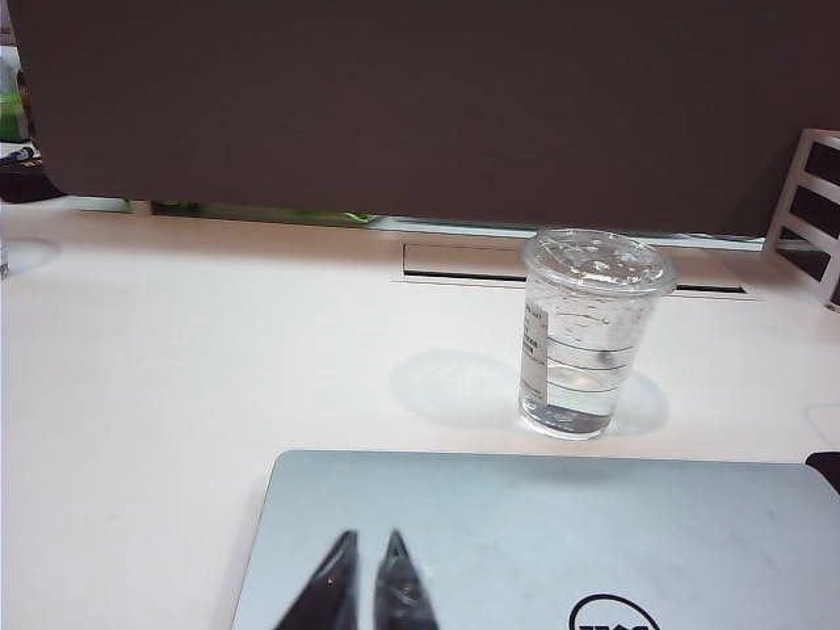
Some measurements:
Query: Say how far the tool tip is from the smooth silver laptop at (551, 526).
A: 40.1cm B: 22.7cm C: 124.9cm D: 70.8cm
Result: B: 22.7cm
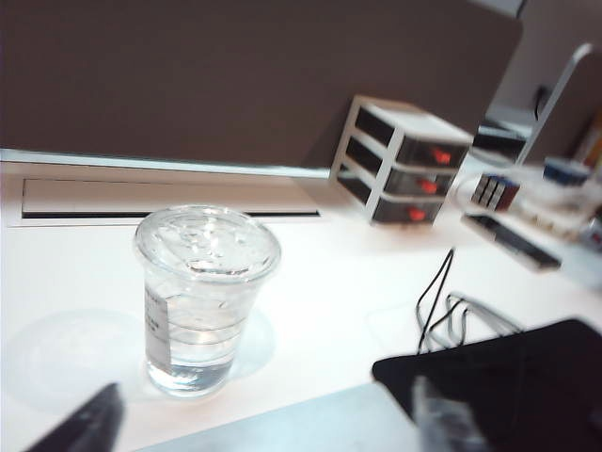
Query: Say how far the tool tip is from the cup at (207, 297).
A: 17.2cm B: 29.3cm C: 10.1cm
Result: A: 17.2cm
